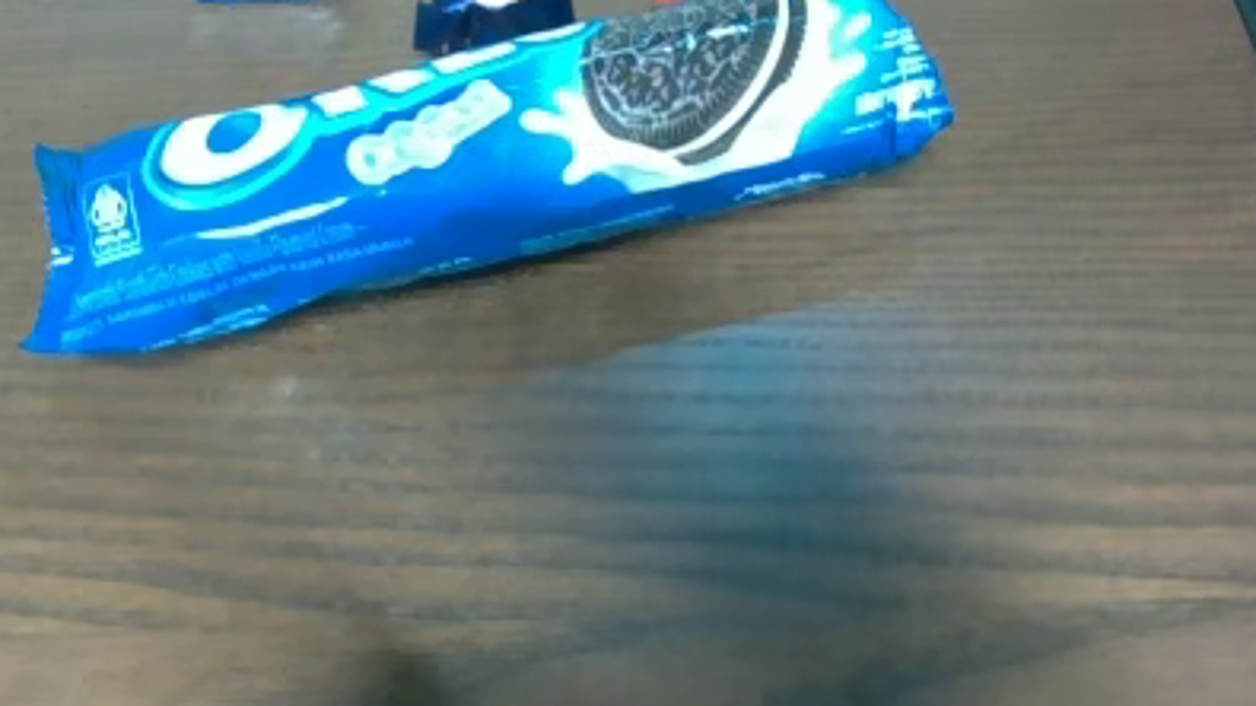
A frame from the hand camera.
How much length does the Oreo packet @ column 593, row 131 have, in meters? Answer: 0.170 meters
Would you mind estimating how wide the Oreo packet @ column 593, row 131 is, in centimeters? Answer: 4.0 centimeters
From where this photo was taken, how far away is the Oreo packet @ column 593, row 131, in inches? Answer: 7.6 inches
